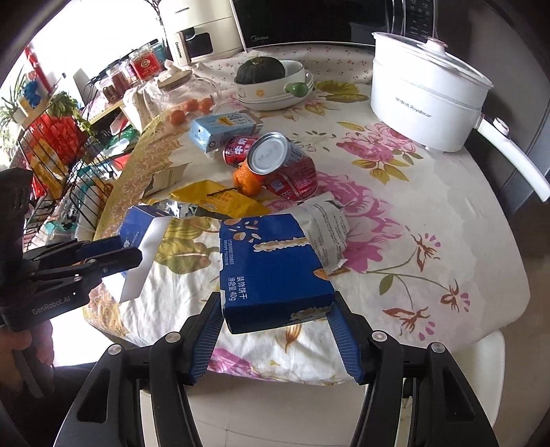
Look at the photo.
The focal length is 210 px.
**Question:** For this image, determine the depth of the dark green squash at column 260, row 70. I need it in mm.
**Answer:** roughly 308mm

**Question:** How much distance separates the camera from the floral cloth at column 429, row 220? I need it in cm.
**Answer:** roughly 22.3cm

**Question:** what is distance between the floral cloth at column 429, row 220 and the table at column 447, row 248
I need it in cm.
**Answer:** roughly 4.4cm

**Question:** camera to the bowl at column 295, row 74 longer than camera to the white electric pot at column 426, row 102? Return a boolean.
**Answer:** true

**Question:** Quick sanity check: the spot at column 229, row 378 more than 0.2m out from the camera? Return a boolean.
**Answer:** true

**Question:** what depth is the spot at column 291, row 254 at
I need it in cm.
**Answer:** roughly 12.2cm

